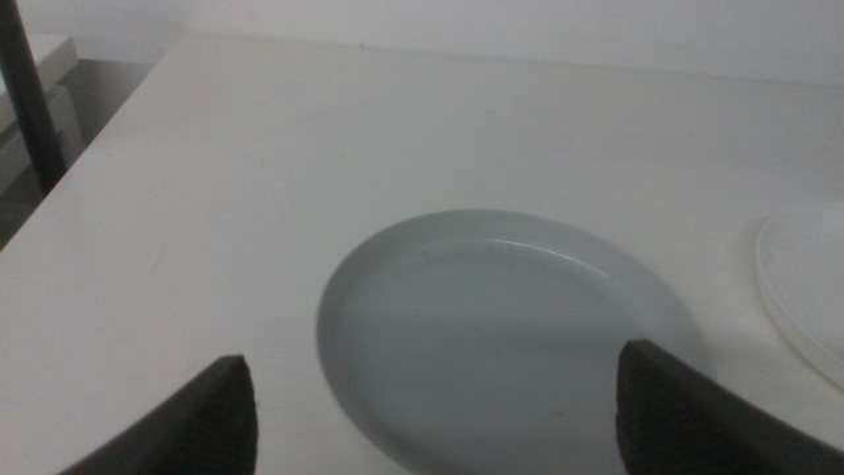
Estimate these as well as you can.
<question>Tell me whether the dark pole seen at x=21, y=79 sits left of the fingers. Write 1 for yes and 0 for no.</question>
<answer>1</answer>
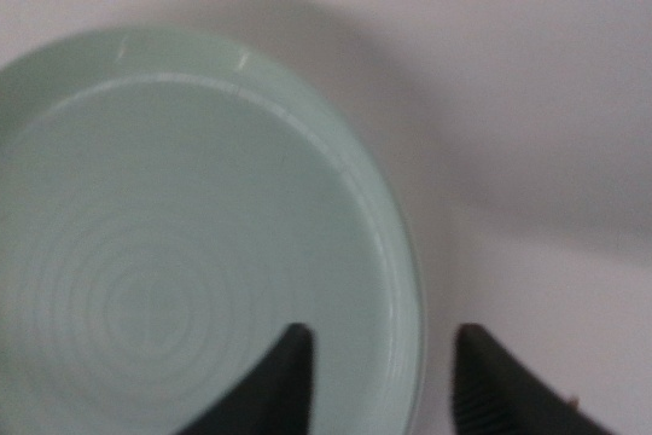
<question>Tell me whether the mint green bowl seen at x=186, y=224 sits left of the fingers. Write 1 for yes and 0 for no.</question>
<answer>1</answer>
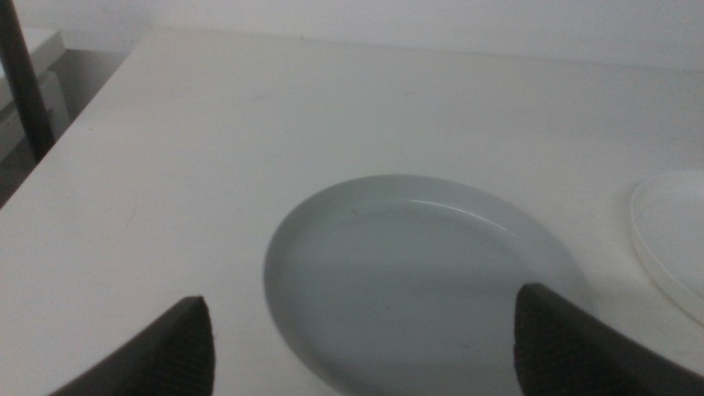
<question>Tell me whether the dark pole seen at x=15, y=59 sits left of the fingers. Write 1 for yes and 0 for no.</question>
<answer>1</answer>
